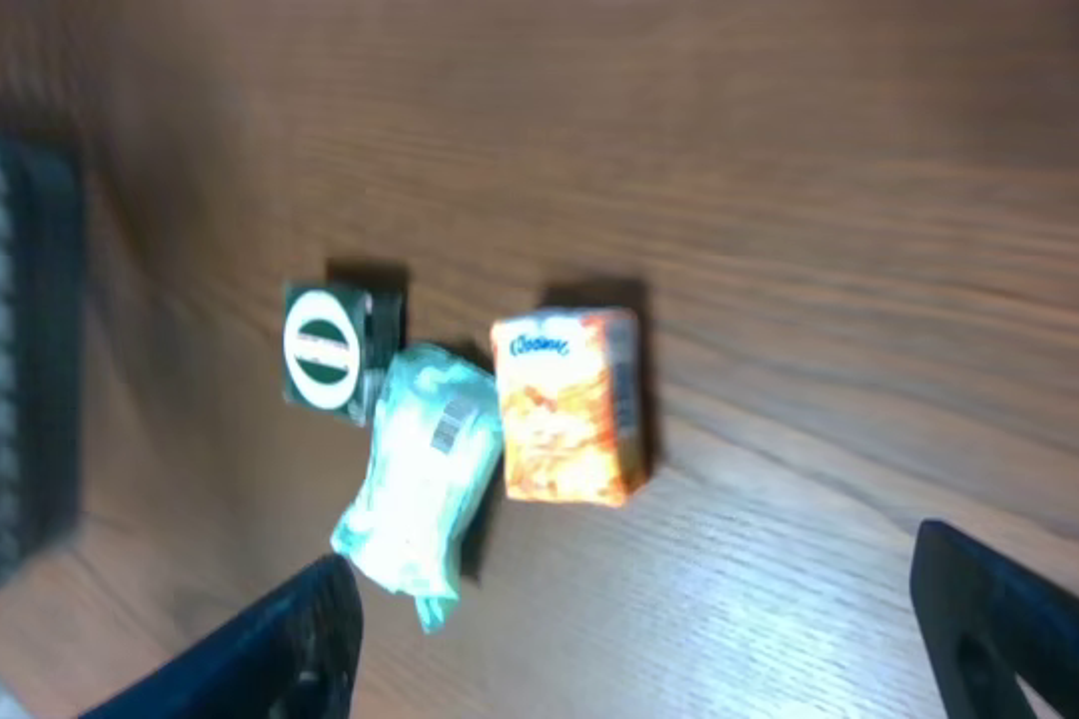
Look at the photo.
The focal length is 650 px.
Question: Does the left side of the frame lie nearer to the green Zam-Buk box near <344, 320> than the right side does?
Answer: Yes

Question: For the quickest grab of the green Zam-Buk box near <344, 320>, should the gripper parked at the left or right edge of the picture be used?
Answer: Left

